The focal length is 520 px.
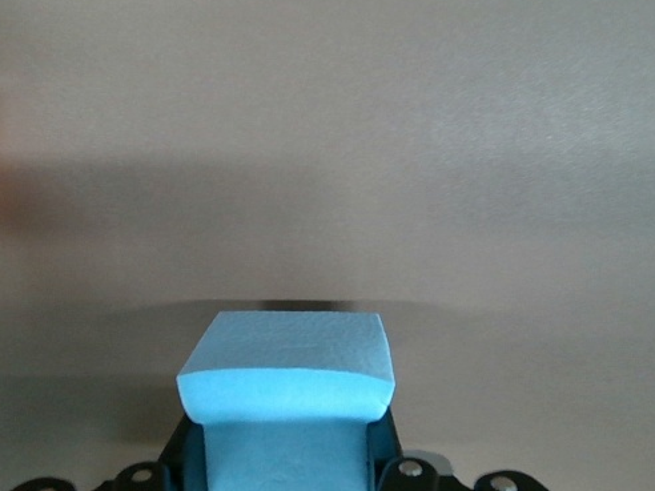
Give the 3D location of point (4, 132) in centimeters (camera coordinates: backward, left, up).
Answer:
(-20.7, 13.2, 4.6)

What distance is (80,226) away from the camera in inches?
8.41

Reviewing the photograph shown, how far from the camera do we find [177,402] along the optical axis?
0.226 m

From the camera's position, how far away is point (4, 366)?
0.223m

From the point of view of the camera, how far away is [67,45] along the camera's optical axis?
0.202 metres

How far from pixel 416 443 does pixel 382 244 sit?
0.092 metres

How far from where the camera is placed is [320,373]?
0.132 m

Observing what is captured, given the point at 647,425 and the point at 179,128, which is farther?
the point at 647,425

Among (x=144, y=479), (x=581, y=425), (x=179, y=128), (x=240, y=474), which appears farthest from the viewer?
(x=581, y=425)

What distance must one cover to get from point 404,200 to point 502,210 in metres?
0.041

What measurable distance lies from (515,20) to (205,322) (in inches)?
6.97

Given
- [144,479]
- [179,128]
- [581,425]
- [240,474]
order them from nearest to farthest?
[144,479] → [240,474] → [179,128] → [581,425]

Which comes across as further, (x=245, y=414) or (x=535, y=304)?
(x=535, y=304)

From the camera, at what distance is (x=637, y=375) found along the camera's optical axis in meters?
0.227

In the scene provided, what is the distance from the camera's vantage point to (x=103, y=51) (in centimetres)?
20.2

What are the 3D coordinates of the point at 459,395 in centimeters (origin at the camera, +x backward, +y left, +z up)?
(-22.7, -5.8, -6.6)

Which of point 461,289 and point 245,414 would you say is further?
point 461,289

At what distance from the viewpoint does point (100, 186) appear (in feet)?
0.693

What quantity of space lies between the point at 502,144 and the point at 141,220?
152mm

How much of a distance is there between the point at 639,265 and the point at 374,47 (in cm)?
14.4

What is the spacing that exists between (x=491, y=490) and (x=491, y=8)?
175 mm

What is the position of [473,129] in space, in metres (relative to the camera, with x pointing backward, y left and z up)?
(-0.209, -0.059, 0.047)

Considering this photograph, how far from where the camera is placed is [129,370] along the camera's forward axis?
0.224 meters
